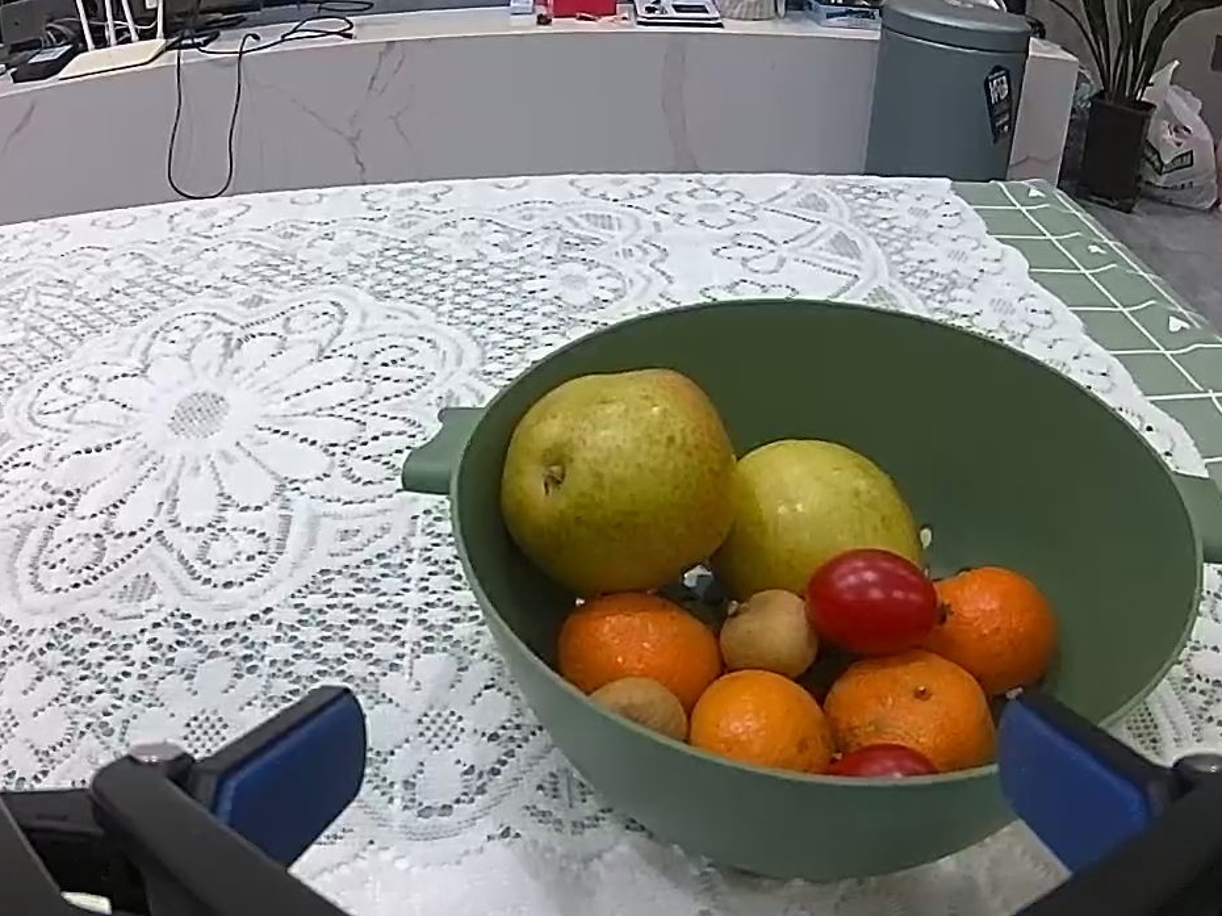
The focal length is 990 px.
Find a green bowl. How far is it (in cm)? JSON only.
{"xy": [1011, 460], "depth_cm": 31.3}
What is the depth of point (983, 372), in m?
0.315
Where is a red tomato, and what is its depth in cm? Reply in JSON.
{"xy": [871, 602], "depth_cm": 25.2}
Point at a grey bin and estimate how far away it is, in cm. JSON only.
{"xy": [951, 62], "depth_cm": 140.2}
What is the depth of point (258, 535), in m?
0.343
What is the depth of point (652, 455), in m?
0.244
